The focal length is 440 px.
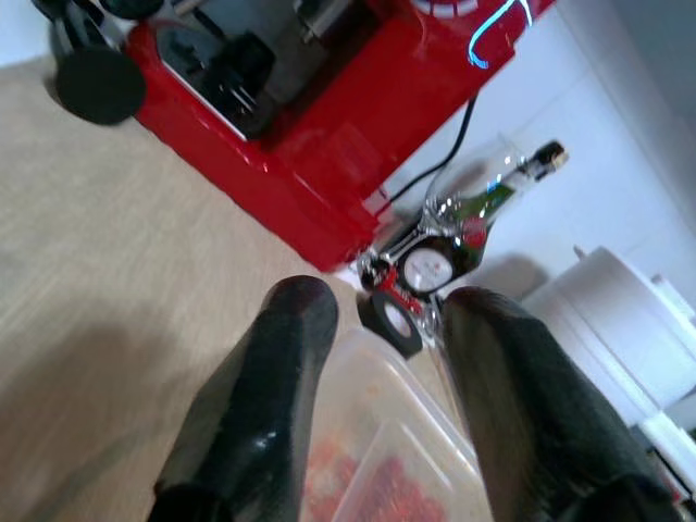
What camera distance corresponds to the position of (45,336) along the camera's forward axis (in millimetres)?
161

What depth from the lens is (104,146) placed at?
266mm

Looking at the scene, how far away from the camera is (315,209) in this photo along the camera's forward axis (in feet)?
1.191

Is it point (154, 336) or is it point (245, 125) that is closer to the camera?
point (154, 336)

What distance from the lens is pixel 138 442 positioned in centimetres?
16.1

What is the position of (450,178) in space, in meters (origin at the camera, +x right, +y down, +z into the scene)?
(0.107, -0.087, 0.470)

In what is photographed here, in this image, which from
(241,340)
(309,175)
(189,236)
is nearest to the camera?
(241,340)

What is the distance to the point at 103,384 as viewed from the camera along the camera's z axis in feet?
0.544

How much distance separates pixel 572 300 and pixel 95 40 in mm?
516

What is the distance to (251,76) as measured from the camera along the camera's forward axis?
0.425 m

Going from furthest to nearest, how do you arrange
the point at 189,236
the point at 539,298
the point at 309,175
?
the point at 539,298, the point at 309,175, the point at 189,236

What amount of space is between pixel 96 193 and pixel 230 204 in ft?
0.387

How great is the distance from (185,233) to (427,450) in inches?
7.67

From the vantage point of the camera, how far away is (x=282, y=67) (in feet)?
1.562

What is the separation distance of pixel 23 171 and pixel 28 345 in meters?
0.095

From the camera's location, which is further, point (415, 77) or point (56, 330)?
point (415, 77)

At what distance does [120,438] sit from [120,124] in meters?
0.219

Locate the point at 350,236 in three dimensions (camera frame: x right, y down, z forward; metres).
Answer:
(0.000, -0.021, 0.380)

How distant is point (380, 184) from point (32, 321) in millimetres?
262

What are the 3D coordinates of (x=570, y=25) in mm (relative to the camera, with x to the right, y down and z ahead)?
(255, -273, 511)

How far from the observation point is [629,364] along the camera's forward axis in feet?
1.560

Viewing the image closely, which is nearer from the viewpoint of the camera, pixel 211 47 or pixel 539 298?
pixel 211 47

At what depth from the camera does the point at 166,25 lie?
0.373 metres
